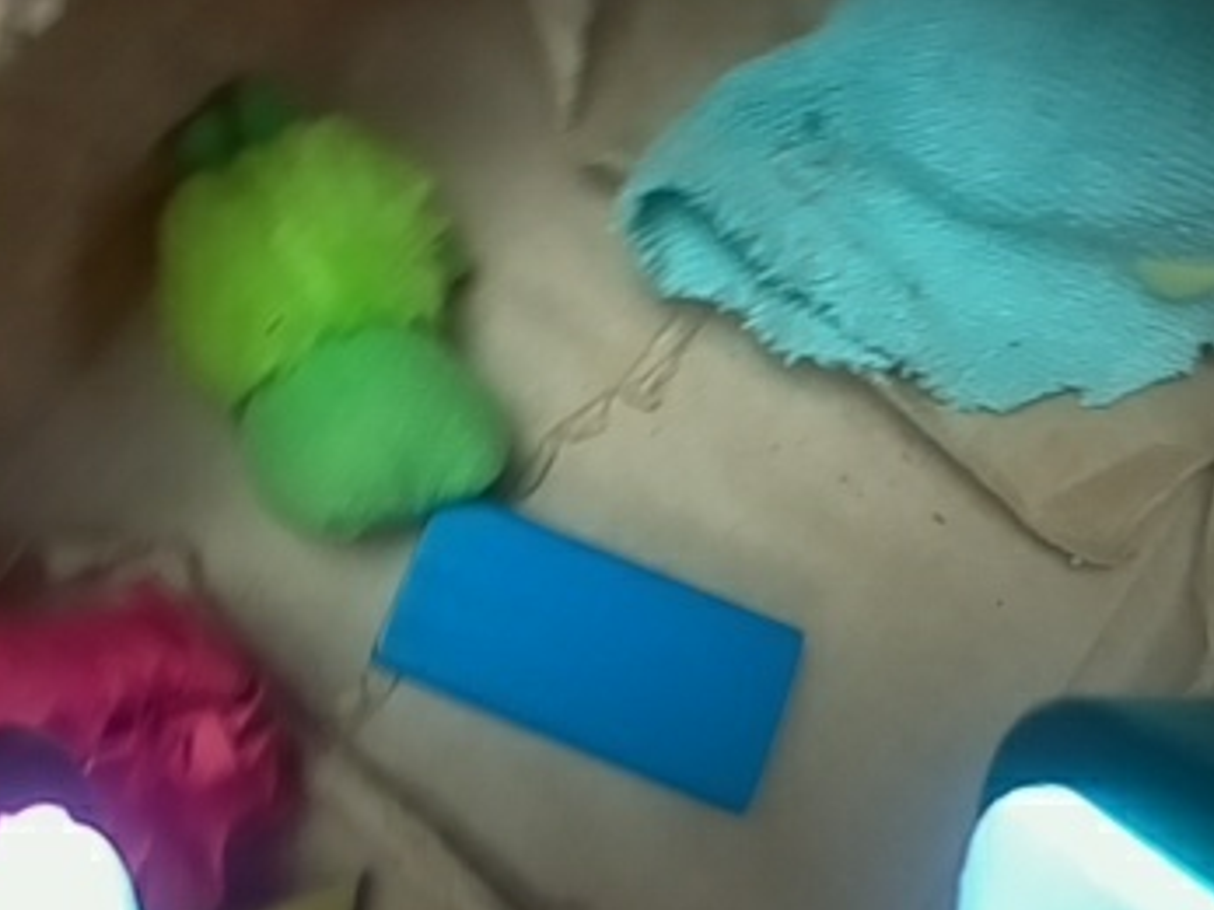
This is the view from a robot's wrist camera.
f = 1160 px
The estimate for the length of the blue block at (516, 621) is 6.1 cm.
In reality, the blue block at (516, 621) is 2.9 cm wide.
